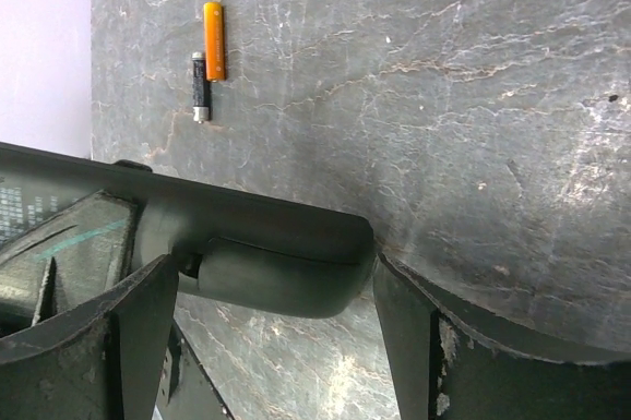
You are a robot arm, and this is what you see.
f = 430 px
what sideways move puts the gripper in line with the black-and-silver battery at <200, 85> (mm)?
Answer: 45 millimetres left to line up with the black-and-silver battery at <200, 85>.
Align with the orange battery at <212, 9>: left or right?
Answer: For the orange battery at <212, 9>, it's left.
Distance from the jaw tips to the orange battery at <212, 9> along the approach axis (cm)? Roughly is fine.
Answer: That'd be 16 centimetres.
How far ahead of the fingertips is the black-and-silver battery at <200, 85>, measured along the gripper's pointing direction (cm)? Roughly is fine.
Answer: 15 centimetres forward.
